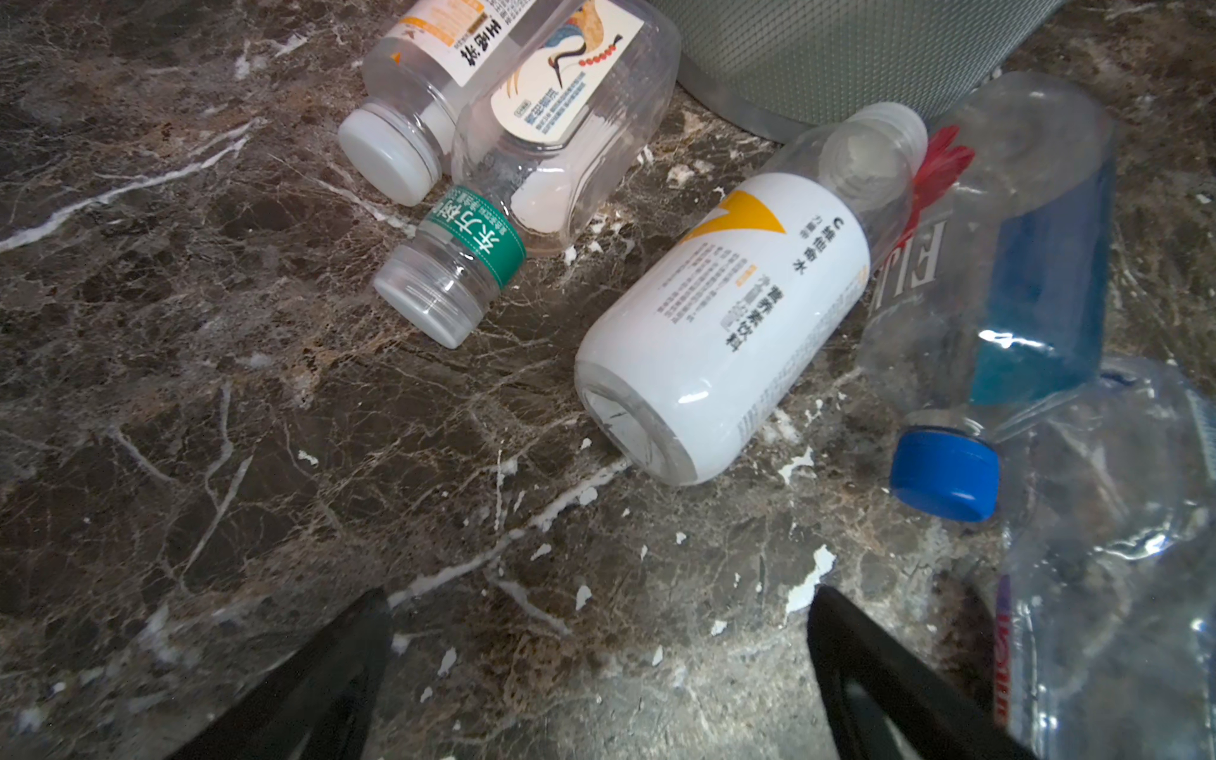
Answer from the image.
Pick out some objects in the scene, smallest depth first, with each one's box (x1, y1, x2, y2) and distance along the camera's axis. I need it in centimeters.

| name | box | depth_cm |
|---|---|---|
| white labeled plastic bottle | [576, 103, 927, 485] | 12.7 |
| clear bottle blue cap | [890, 428, 999, 522] | 14.8 |
| clear crumpled plastic bottle | [858, 73, 1115, 521] | 15.2 |
| clear bottle white cap | [373, 244, 484, 349] | 15.5 |
| white labeled plastic bottle | [374, 0, 680, 348] | 16.2 |
| clear bottle green label | [426, 186, 526, 288] | 16.2 |
| clear bottle white cap | [338, 108, 440, 206] | 17.6 |
| white labeled plastic bottle | [339, 0, 580, 206] | 17.6 |
| clear bottle white cap | [847, 102, 928, 173] | 18.8 |
| gray mesh basket | [651, 0, 1063, 142] | 21.4 |

